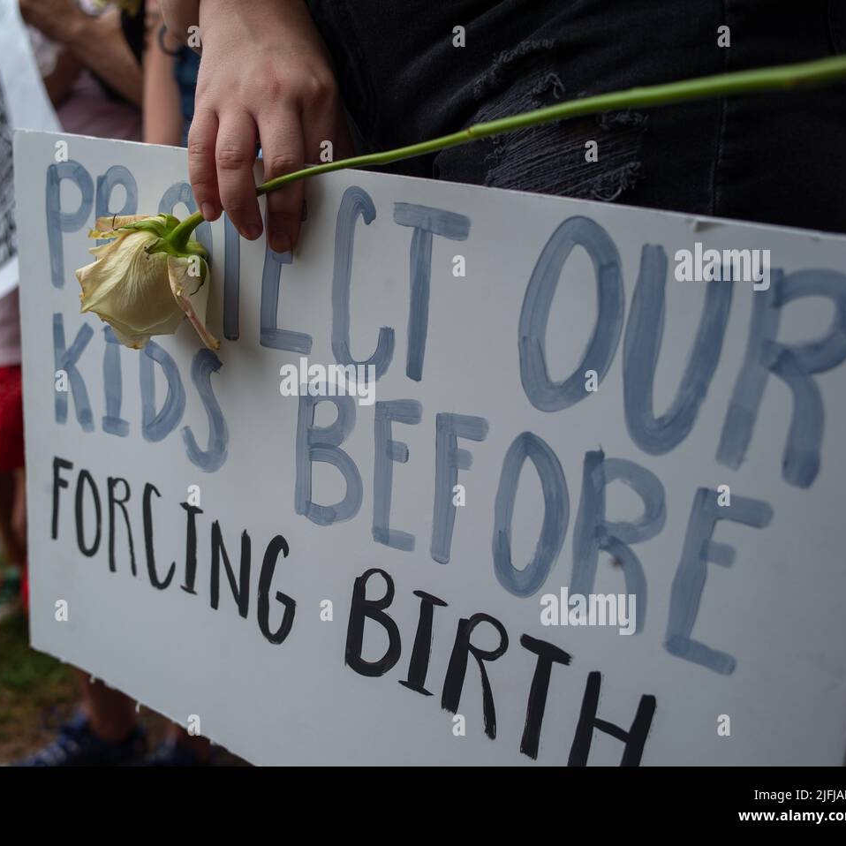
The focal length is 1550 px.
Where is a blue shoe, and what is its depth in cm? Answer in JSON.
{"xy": [86, 749], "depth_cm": 282.1}
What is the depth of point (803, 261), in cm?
188.2
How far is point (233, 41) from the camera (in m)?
2.108
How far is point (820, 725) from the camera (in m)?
1.902
